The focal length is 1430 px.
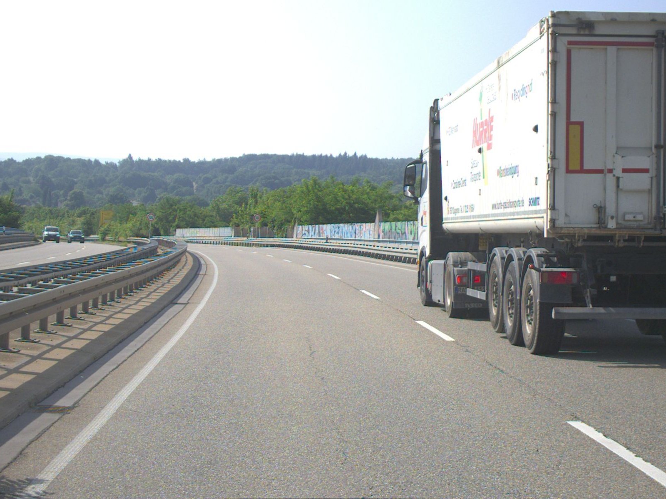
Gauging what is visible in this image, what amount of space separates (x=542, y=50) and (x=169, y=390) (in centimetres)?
634

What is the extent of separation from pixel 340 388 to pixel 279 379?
0.98 meters

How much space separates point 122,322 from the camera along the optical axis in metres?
20.5

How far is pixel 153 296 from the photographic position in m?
27.8

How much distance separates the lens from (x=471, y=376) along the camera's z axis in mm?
14451

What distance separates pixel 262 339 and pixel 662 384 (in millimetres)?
6364

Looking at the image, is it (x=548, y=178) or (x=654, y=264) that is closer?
(x=654, y=264)

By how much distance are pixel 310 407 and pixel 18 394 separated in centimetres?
244

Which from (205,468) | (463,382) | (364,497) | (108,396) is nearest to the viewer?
(364,497)

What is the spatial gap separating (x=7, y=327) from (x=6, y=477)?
419cm

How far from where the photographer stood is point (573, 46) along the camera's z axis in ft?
48.8

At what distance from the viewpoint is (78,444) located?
32.4 feet

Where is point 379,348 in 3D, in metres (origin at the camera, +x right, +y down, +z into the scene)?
(0.58, 1.23, 17.82)

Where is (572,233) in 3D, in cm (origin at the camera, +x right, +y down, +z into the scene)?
(254, -18, 1518)

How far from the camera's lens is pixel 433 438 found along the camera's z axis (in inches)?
406

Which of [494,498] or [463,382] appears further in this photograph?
[463,382]

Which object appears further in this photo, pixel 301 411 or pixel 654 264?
pixel 654 264

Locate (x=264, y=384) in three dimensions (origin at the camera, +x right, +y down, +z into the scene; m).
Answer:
(-0.65, 1.29, 13.64)

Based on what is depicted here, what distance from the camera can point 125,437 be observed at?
10209mm

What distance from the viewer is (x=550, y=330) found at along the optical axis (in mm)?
15710

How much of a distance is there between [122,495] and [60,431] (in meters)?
2.50

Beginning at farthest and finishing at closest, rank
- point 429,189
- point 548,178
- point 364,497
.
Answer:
1. point 429,189
2. point 548,178
3. point 364,497

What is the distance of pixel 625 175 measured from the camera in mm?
14589
